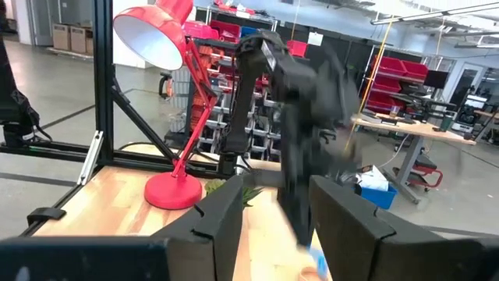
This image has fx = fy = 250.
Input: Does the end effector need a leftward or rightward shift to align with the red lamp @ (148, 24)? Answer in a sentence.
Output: The lateral correction needed for the red lamp @ (148, 24) is to the left.
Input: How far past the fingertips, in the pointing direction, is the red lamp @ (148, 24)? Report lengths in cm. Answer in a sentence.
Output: Along the gripper's pointing direction, the red lamp @ (148, 24) lies ahead of the fingertips by 33.7 cm.
